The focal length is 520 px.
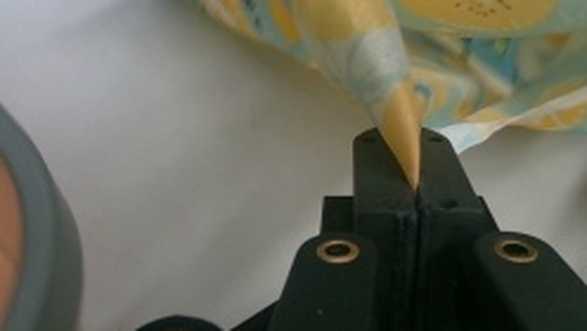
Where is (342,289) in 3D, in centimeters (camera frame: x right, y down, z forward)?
(0.6, 1.6, 6.5)

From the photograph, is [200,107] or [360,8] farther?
[200,107]

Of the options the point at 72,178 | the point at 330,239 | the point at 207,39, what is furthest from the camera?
the point at 207,39

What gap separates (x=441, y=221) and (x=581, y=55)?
13.5cm

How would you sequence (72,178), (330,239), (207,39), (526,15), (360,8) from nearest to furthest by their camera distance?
(330,239) → (360,8) → (526,15) → (72,178) → (207,39)

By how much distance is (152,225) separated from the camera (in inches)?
7.15

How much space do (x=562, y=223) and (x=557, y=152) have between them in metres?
0.036

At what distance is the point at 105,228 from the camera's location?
0.180 metres

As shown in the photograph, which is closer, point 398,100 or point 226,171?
point 398,100

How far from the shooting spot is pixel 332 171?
20.1cm

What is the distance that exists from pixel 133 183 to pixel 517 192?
0.490ft

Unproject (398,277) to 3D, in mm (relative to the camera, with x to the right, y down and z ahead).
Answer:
(17, 18, 81)

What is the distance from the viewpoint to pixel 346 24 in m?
0.100

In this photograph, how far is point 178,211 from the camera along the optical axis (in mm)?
185

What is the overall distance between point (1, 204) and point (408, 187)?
0.148 meters

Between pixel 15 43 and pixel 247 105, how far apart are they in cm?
9.9

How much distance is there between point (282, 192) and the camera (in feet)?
0.634

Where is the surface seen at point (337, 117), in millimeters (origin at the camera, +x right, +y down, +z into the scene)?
(19, -21, 216)

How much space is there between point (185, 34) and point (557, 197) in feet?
0.576

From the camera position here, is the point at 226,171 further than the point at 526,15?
Yes

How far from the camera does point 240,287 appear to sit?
0.566 feet

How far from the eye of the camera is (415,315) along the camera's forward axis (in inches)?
3.22

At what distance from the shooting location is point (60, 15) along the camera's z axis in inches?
9.21
